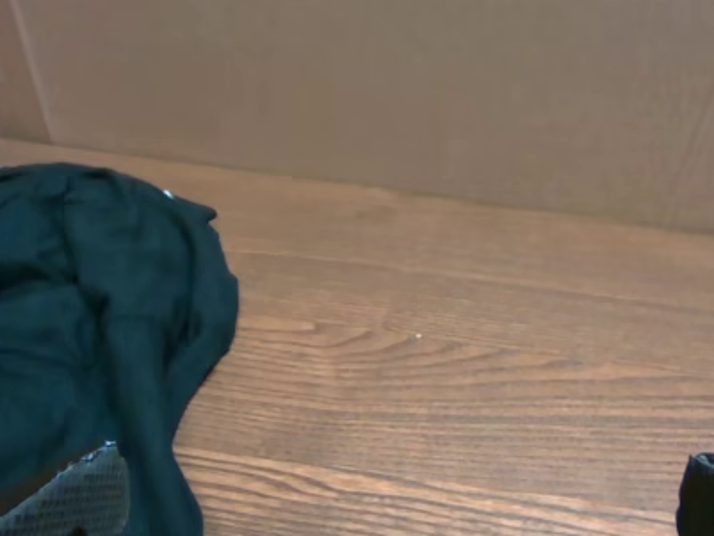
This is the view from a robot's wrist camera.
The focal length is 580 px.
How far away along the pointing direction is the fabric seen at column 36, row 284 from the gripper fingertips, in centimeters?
About 23.4 cm.
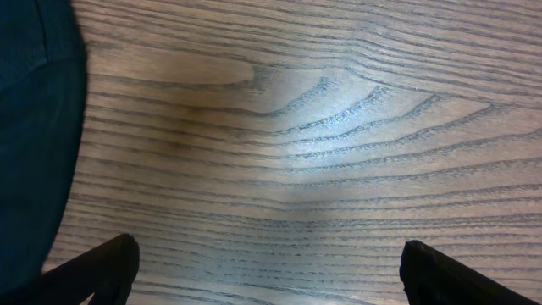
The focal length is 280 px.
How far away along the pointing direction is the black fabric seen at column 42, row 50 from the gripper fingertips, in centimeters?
About 7.0 cm.
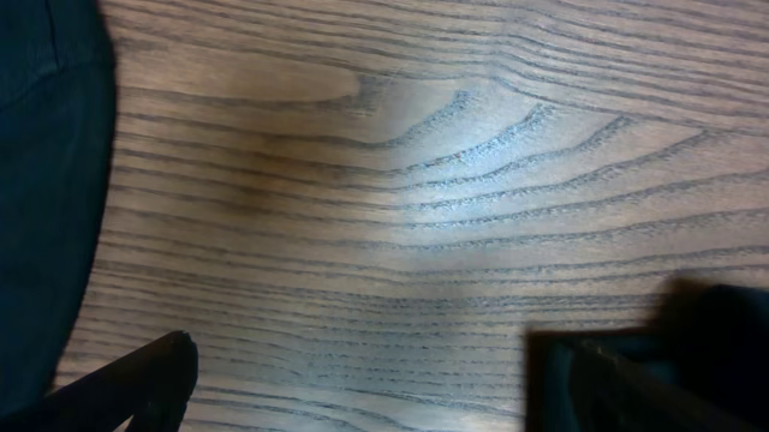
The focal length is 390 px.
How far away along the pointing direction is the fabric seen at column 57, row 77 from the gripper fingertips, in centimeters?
About 6.7 cm.
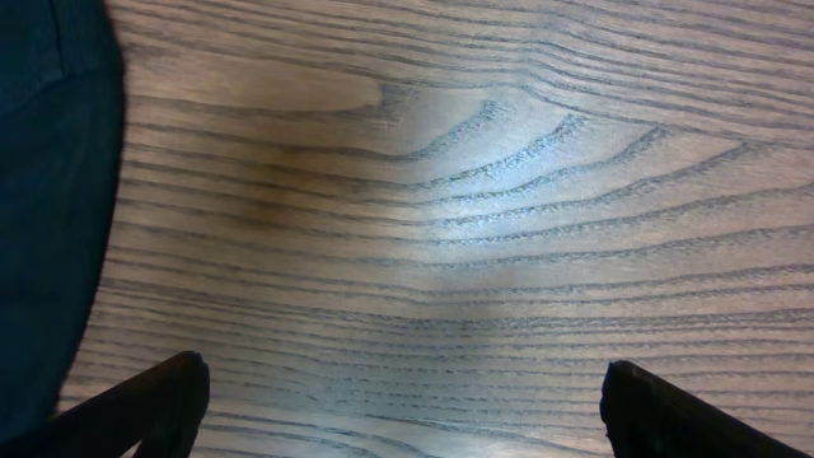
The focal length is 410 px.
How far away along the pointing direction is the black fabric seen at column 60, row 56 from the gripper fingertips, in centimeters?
About 7.0 cm.
